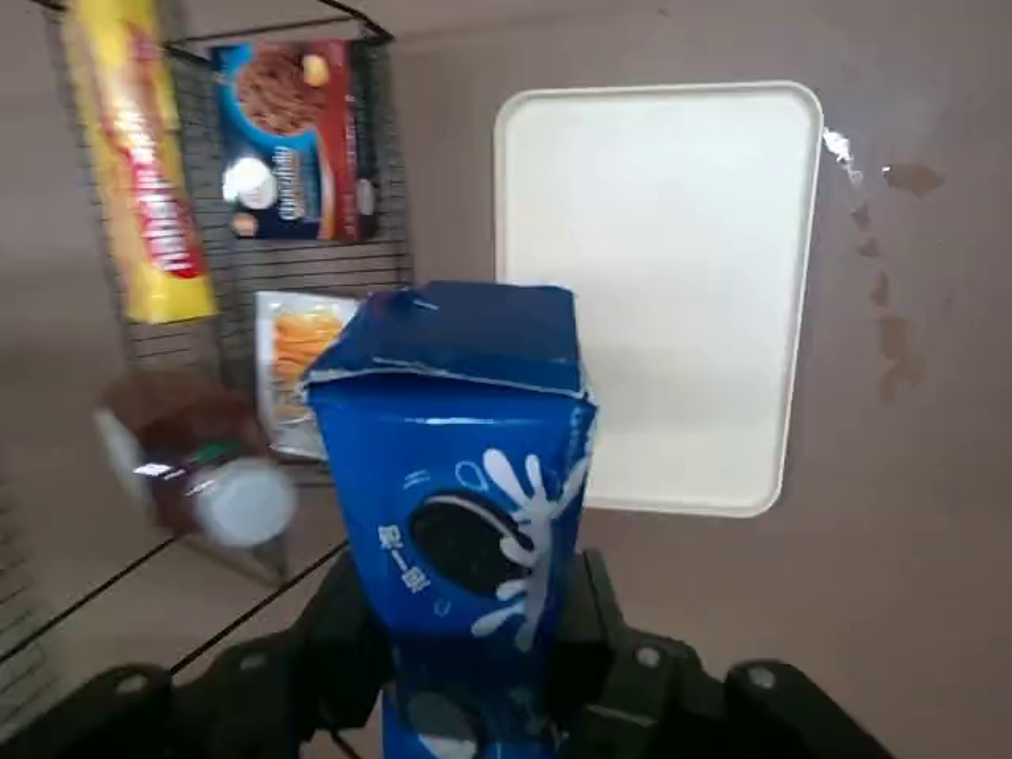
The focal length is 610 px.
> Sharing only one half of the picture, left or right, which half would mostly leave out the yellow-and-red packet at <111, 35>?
right
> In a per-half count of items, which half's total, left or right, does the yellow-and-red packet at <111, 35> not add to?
right
